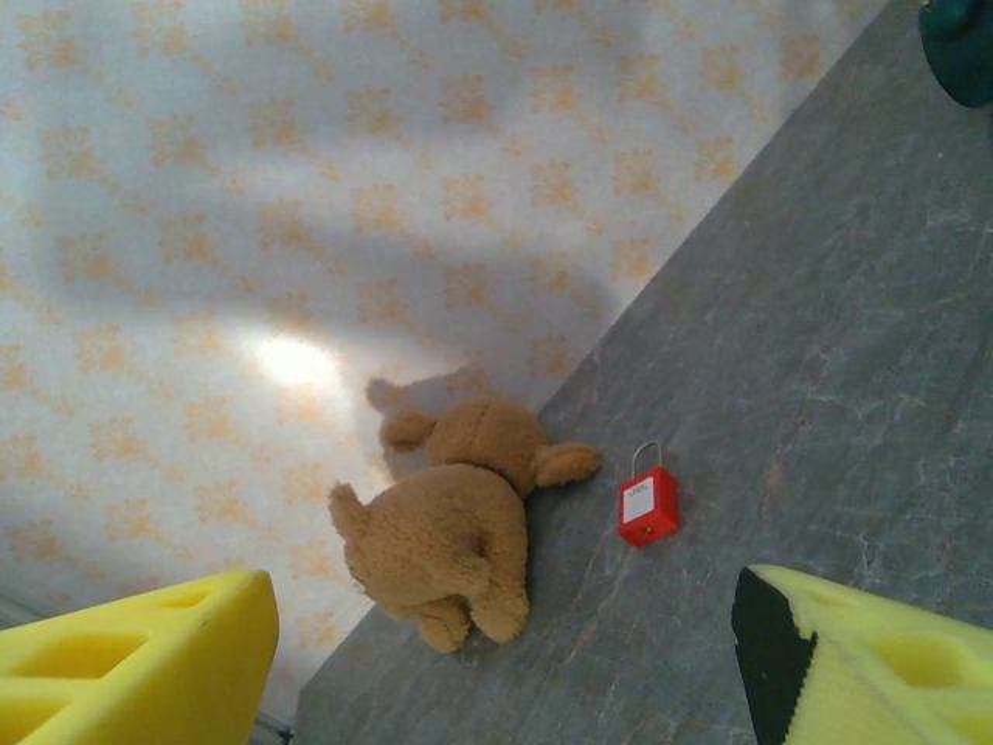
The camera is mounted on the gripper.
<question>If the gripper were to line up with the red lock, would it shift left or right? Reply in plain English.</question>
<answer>To reach the red lock, the hand has to go right.</answer>
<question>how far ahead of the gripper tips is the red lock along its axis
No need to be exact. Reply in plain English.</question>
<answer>To be level with the red lock, the gripper must still advance 281 millimetres.</answer>
